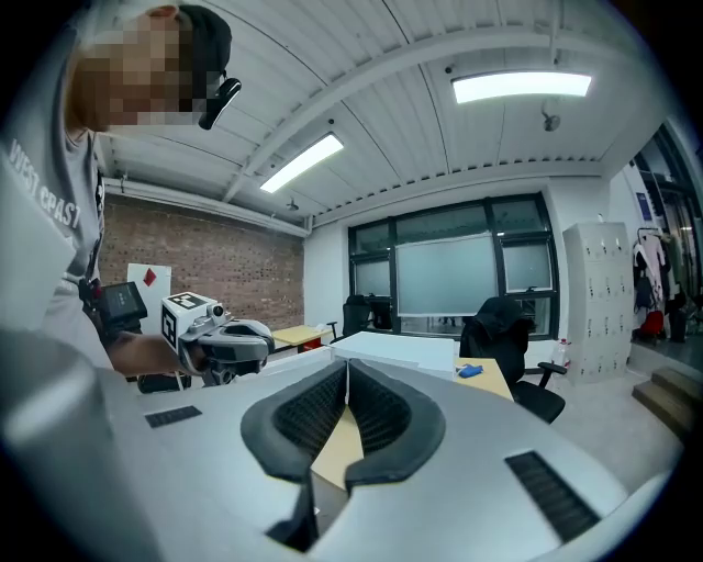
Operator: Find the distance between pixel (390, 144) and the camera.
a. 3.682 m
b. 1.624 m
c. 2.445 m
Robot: b.
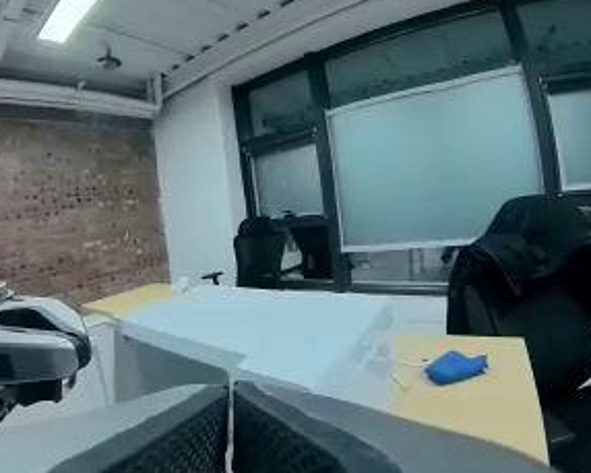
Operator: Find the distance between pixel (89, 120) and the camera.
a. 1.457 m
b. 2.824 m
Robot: b.
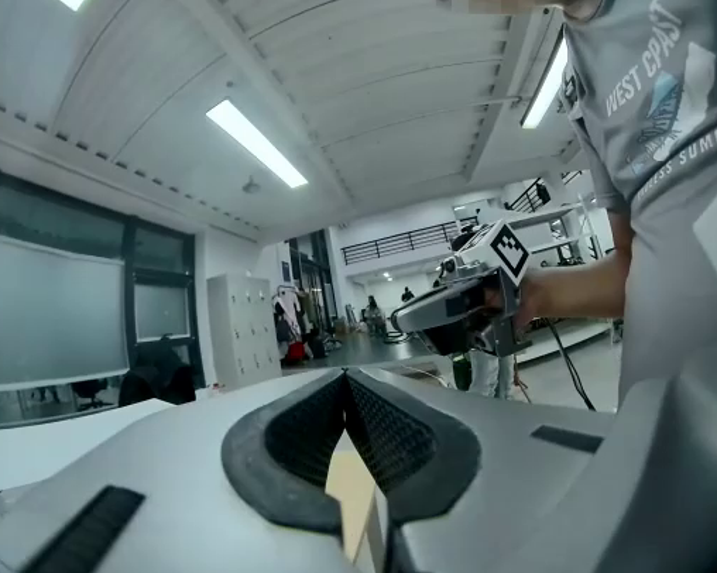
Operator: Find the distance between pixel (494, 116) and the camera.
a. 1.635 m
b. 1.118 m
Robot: a.
